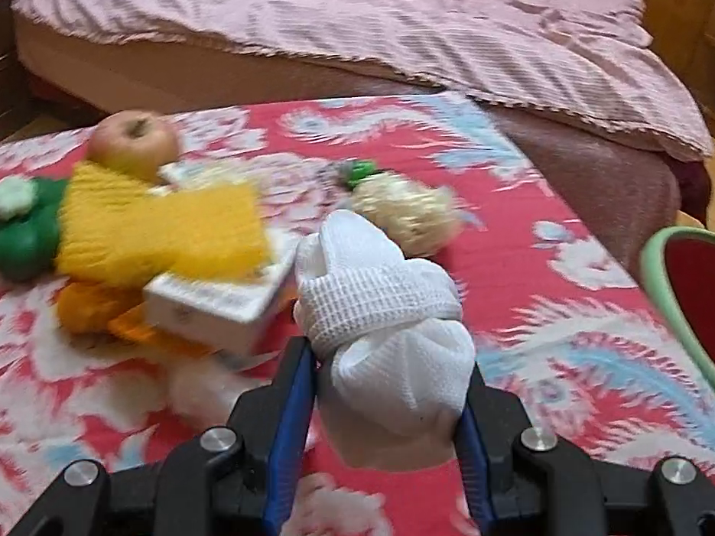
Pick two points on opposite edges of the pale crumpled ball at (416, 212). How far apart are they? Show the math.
Physical size ≈ 6.5 cm
Edges: (372, 176), (451, 241)
Size in pixels = √((451 − 372)² + (241 − 176)²) = 102 px
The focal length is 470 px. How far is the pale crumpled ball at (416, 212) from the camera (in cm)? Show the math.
Depth = focal length × physical size / size in pixels = 470 × 6.5 / 102 = 30.0 cm
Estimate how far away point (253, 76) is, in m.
0.84
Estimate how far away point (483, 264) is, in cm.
31.3
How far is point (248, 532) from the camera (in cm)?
6.2
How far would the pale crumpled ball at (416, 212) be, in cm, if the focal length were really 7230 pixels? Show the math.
Depth = focal length × physical size / size in pixels = 7230 × 6.5 / 102 = 460.7 cm
